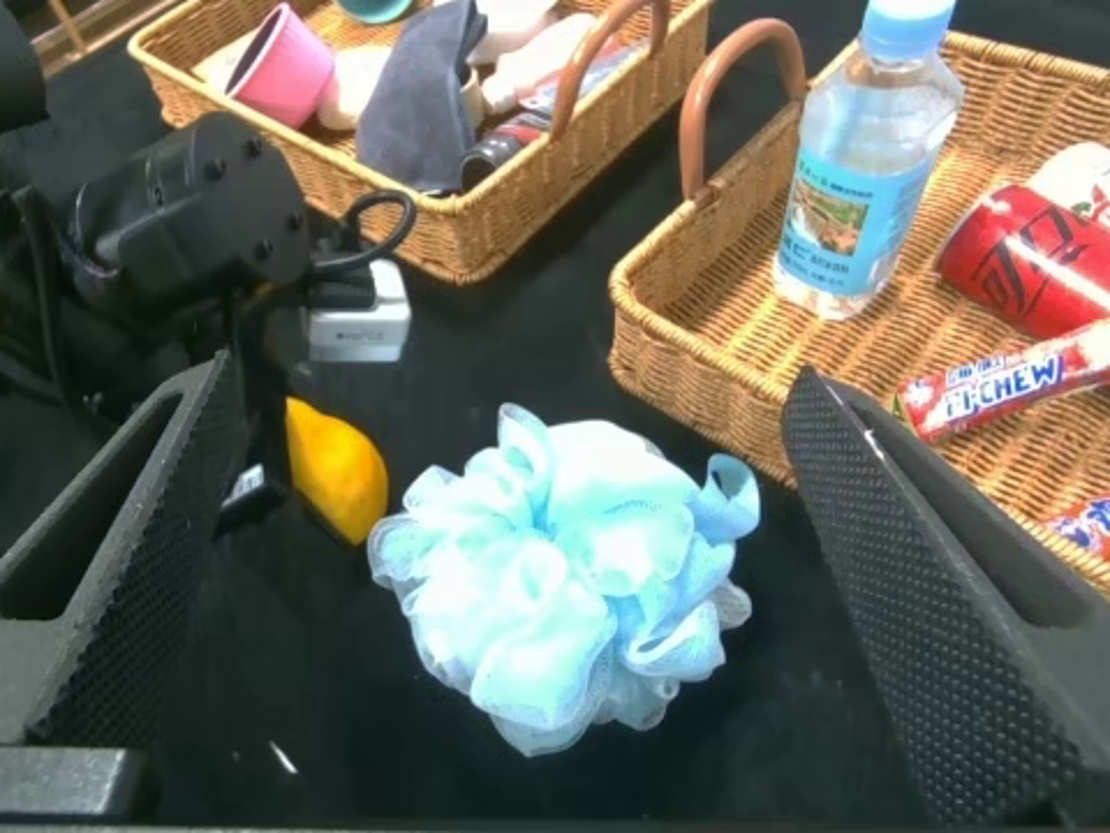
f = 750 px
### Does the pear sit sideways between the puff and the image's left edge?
yes

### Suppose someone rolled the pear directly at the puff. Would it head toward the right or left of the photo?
right

